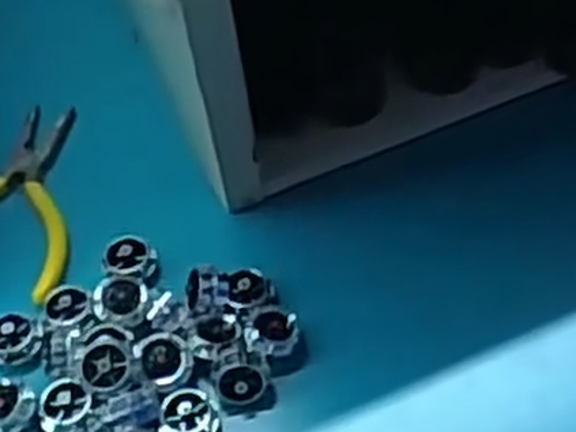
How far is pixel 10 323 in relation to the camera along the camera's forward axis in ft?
1.54

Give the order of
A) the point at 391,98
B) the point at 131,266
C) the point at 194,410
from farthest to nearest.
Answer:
the point at 391,98 > the point at 131,266 > the point at 194,410

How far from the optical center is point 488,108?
527 mm

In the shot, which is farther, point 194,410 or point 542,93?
point 542,93

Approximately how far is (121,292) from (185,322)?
0.117 feet

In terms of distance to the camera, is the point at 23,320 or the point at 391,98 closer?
the point at 23,320

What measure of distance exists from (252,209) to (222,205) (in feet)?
0.05

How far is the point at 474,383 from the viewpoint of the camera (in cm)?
44.6

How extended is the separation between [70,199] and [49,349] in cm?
9.3

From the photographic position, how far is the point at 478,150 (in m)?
0.52

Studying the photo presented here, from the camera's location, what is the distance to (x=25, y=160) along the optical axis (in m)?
0.54

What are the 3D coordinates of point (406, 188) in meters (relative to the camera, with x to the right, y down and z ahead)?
(0.061, -0.014, 0.522)

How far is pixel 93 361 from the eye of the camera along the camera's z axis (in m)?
0.44

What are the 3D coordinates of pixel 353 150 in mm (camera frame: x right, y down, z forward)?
(34, -34, 528)

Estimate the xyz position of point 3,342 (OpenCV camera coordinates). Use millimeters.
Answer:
(-127, 56, 466)

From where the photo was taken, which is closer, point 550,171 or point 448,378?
point 448,378

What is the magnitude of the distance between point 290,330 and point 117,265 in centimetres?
9.0

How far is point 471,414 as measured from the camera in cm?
43.8

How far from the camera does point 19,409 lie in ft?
1.45

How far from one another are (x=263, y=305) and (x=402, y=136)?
12.6cm

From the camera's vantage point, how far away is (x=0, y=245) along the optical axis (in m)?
0.51

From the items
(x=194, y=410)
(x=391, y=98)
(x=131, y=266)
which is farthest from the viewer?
(x=391, y=98)

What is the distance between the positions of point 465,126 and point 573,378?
0.480 ft
